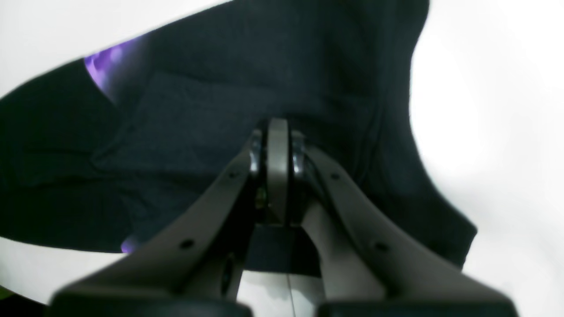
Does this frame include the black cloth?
yes
